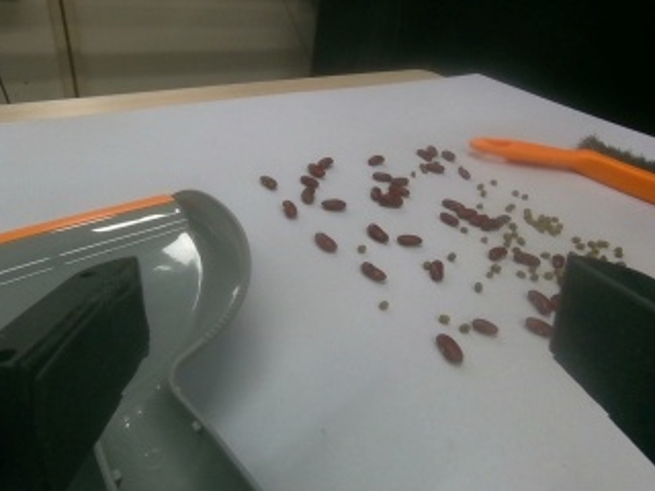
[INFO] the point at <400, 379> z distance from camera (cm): 19.3
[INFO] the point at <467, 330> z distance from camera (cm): 22.4
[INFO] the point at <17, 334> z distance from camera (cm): 6.2
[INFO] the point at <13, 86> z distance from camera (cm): 116.7
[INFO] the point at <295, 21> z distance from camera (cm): 160.6
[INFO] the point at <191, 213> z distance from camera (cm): 24.9
